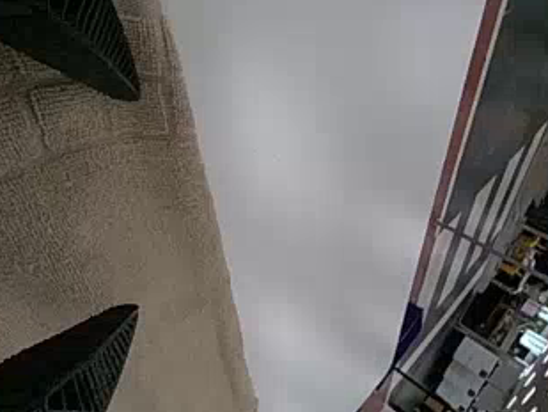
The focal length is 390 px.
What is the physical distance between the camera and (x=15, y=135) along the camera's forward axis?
0.156m

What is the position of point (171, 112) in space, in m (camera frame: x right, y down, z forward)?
(-0.052, -0.048, 0.199)

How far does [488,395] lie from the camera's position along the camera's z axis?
25.030 ft

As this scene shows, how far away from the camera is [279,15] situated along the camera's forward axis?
0.742ft

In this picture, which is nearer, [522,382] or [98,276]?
[98,276]

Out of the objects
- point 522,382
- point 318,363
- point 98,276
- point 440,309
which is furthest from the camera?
point 522,382

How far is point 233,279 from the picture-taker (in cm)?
31.3

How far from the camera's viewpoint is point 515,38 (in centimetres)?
288.0

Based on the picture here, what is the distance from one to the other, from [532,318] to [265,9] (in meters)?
9.591

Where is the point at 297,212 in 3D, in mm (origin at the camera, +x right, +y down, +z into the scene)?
(21, 5, 335)

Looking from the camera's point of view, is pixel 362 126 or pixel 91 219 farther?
pixel 362 126

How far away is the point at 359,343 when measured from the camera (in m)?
0.653

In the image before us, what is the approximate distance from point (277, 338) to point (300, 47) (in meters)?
0.302

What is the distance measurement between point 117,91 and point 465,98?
2.996 m

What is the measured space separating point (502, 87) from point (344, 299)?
3.458m

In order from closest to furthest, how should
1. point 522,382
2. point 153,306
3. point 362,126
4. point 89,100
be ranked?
point 89,100
point 153,306
point 362,126
point 522,382

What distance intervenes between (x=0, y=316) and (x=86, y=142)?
0.091 meters

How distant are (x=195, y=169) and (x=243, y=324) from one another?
0.588ft

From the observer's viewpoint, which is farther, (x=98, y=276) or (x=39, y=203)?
(x=98, y=276)

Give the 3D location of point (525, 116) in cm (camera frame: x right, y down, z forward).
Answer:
(290.4, -103.4, 423.3)

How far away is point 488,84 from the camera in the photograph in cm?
290.6

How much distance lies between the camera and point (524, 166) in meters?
5.377

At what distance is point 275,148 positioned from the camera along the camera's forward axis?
27.8 cm
